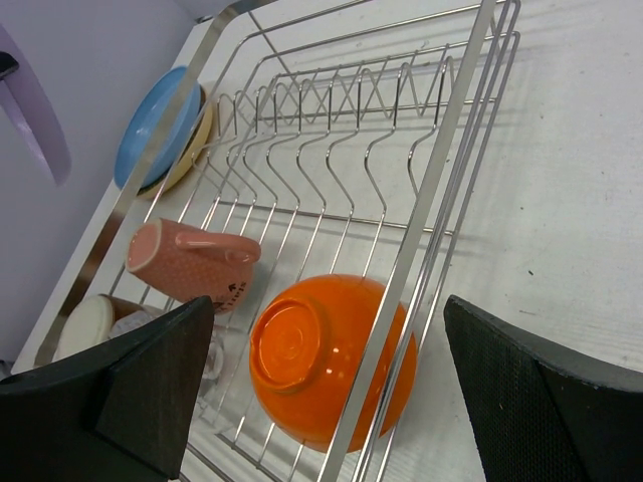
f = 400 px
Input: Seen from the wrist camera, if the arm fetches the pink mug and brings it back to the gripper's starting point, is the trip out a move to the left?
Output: yes
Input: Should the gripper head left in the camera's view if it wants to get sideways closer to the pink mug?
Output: yes
